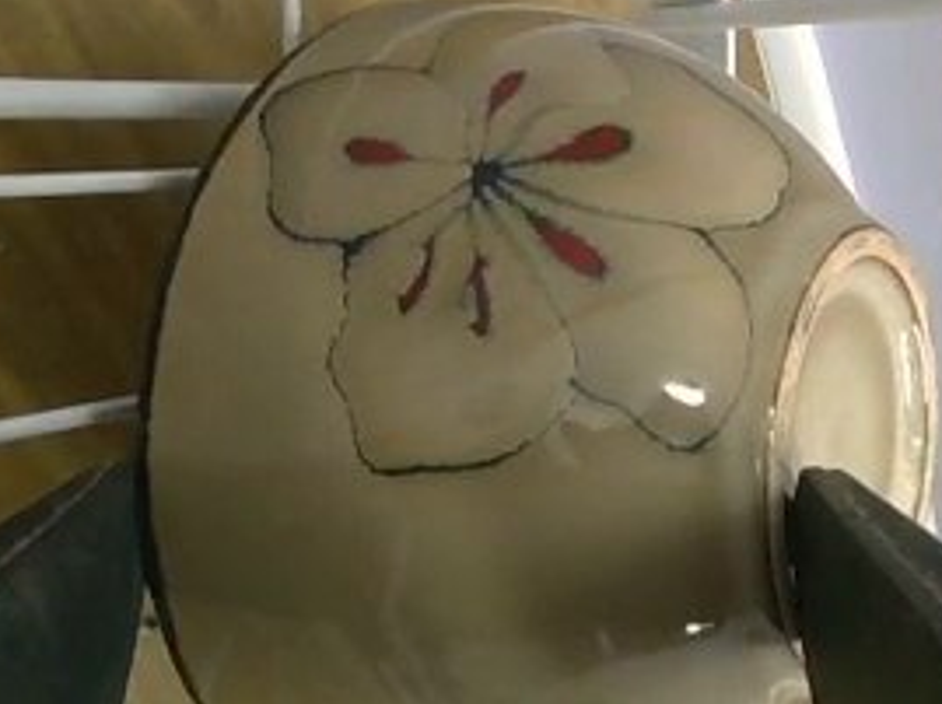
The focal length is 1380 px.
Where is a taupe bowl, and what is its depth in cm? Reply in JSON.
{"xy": [523, 316], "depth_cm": 13.5}
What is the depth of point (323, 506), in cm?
13.6
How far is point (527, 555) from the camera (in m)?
0.132
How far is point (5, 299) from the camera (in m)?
0.194
